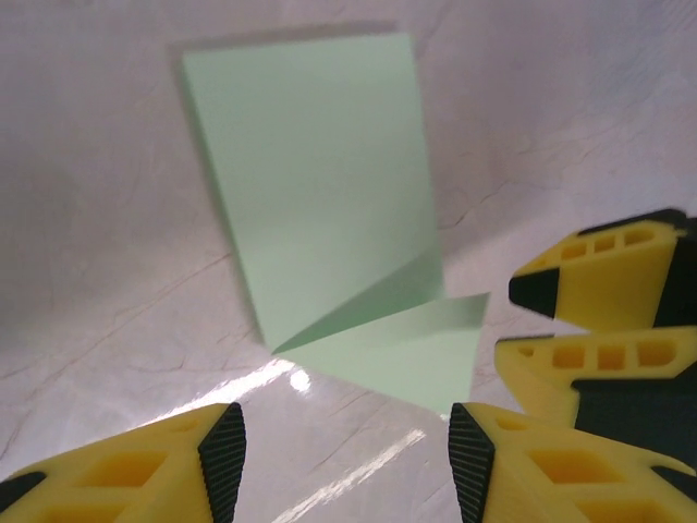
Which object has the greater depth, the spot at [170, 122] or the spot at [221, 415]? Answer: spot at [170, 122]
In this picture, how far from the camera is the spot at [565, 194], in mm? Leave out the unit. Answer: 282
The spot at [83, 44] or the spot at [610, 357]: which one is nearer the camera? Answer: spot at [83, 44]
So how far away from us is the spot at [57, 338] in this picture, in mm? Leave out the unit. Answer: 117
